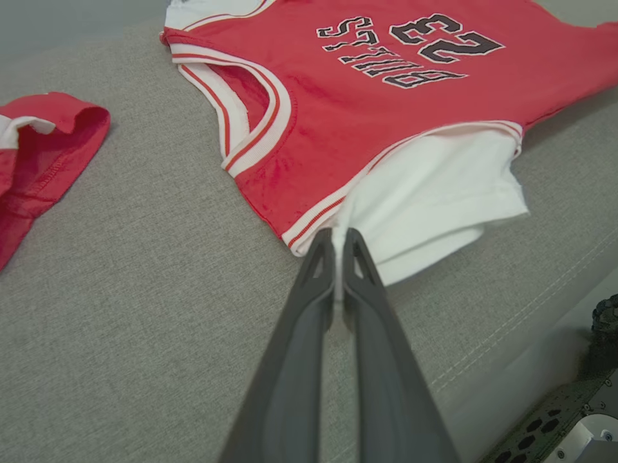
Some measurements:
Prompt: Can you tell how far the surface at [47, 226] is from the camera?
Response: approximately 22.0 cm

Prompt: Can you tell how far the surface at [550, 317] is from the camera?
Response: approximately 20.3 cm

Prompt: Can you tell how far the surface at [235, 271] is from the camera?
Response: approximately 20.5 cm

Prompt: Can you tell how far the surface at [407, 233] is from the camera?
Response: approximately 13.5 cm

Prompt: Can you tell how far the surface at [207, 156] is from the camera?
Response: approximately 24.3 cm

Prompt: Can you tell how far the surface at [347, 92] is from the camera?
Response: approximately 25.6 cm

